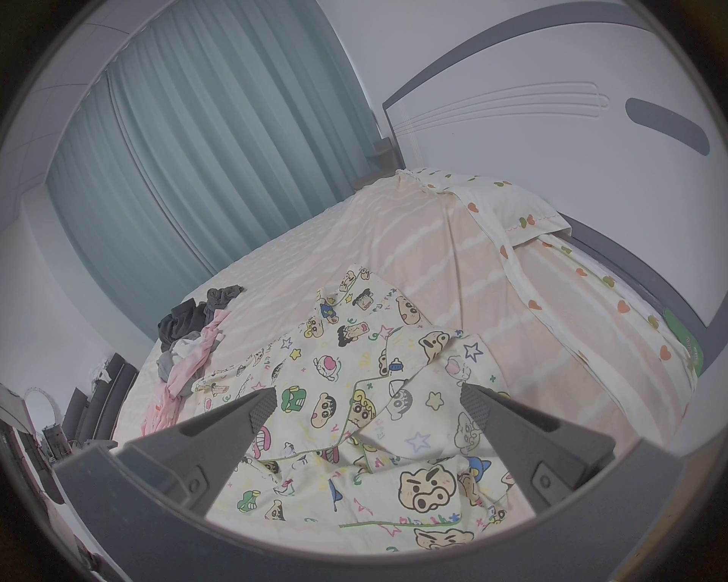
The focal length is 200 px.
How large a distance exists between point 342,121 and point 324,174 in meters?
0.41

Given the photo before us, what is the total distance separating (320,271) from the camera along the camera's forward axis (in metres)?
0.55

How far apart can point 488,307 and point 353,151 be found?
4.953ft

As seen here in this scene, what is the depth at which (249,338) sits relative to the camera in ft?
1.54

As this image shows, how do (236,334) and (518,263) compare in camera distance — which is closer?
(518,263)

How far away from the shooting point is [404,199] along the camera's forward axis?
46.4 centimetres

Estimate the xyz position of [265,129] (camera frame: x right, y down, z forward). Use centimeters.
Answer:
(-66.2, -109.1, 100.1)

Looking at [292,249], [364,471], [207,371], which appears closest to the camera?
[364,471]

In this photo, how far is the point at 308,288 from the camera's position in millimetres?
516

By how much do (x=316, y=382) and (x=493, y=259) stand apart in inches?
13.72

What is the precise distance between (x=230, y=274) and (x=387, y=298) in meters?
1.11

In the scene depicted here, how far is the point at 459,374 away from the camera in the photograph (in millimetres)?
218

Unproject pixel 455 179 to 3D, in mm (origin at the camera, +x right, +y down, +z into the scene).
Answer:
(249, -306, 462)

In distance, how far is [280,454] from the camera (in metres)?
0.22

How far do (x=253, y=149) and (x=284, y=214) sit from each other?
1.751ft

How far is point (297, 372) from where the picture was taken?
0.32 metres

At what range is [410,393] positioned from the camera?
223mm

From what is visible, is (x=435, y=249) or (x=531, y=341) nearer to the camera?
(x=531, y=341)

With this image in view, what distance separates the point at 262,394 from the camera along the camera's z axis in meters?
0.08

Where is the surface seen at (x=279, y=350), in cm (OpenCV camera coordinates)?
(-17.3, 12.0, 37.2)

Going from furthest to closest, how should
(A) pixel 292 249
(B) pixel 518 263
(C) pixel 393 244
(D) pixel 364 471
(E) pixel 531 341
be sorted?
(A) pixel 292 249
(C) pixel 393 244
(B) pixel 518 263
(E) pixel 531 341
(D) pixel 364 471

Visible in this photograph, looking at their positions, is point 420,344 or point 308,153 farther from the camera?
point 308,153

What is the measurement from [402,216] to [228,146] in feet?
4.77
